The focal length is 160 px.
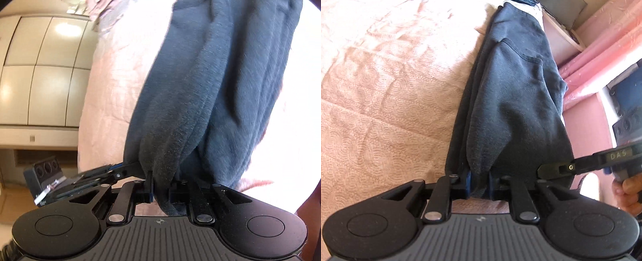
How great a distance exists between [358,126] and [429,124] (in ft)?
0.318

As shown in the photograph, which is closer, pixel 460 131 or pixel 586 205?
pixel 586 205

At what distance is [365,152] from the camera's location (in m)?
0.153

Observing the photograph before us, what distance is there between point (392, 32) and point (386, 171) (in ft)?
0.873

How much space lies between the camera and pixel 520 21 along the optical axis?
43.3cm

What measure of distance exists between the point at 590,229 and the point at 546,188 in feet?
0.134

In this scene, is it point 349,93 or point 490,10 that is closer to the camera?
point 349,93

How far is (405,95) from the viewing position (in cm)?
20.7

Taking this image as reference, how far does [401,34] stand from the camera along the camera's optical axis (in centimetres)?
25.1

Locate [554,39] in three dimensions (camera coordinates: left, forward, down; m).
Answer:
(-0.507, 0.919, -0.635)

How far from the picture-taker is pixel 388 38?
23.4 centimetres

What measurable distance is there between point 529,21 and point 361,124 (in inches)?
22.01

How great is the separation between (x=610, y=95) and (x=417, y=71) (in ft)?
4.671

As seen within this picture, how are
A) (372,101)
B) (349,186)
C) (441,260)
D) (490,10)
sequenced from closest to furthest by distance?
(441,260) → (349,186) → (372,101) → (490,10)

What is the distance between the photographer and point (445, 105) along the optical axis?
22.6 cm

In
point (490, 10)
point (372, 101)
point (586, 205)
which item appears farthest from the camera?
point (490, 10)

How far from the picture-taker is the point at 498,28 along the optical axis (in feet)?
1.170

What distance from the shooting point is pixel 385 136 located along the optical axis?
17.2cm

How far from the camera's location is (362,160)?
0.482 ft

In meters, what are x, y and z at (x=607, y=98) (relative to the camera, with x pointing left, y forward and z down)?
(-0.942, 0.934, -0.250)

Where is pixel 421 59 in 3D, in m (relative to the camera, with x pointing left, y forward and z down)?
(0.101, 0.243, -0.120)

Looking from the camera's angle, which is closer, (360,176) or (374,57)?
(360,176)

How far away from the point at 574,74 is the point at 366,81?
1128mm
